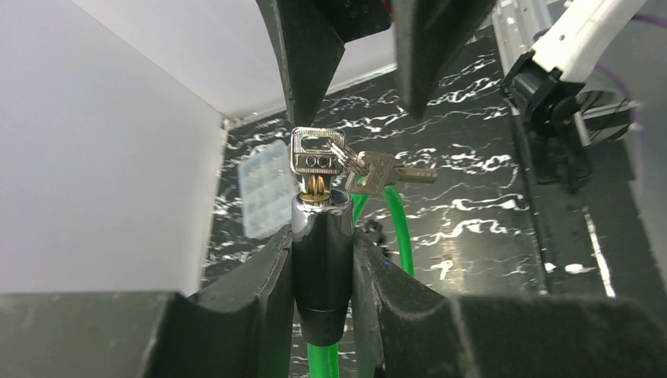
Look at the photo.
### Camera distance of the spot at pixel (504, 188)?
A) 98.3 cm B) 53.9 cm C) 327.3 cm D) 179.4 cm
B

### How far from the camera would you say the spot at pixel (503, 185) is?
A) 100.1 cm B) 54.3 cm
B

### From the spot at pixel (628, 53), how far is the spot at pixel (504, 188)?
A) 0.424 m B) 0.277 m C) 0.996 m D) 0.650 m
B

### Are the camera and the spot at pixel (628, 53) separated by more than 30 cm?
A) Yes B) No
A

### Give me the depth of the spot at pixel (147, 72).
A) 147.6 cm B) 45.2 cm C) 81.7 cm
C

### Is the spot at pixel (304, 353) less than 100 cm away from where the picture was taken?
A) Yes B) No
A

